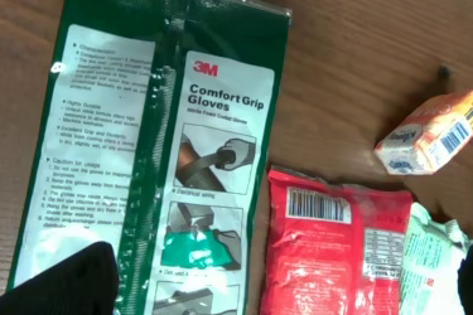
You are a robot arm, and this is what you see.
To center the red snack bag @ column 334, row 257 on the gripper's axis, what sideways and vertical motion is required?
right by 32 mm / down by 120 mm
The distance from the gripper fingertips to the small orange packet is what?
about 216 mm
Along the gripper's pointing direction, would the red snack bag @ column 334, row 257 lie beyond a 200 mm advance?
no
